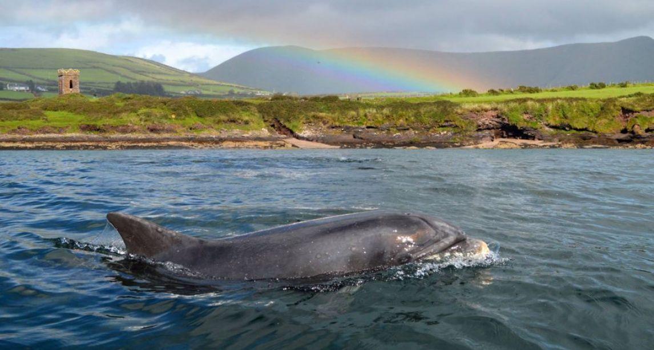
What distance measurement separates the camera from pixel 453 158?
116 ft

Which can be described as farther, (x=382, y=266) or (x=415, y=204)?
(x=415, y=204)

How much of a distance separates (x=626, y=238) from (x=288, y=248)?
7.57 meters

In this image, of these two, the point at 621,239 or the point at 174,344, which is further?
the point at 621,239

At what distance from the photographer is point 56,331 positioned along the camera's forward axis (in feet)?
18.6

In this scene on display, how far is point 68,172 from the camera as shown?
81.1 ft

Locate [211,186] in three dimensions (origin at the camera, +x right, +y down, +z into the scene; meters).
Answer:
(-4.62, 0.48, 19.42)

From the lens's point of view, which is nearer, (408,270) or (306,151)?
(408,270)

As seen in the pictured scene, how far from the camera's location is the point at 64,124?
52.7 m

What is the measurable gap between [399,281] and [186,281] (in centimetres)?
312

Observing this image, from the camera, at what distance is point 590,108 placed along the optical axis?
54844 mm

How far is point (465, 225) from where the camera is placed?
11.4m

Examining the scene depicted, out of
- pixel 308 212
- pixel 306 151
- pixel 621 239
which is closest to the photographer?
pixel 621 239

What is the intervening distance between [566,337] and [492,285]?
1676 millimetres

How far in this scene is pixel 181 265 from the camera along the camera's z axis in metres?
7.46

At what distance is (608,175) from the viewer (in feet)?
76.2

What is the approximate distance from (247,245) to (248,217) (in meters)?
4.86

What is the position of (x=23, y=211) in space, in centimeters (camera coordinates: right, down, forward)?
(-852, 103, 1365)

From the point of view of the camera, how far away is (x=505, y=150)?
45.9 m

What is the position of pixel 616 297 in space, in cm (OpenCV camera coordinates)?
(399, 168, 670)

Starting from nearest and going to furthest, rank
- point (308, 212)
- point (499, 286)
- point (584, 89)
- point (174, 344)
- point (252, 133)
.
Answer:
1. point (174, 344)
2. point (499, 286)
3. point (308, 212)
4. point (252, 133)
5. point (584, 89)

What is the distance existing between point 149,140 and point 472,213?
45008 millimetres

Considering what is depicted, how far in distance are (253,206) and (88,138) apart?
4338 cm
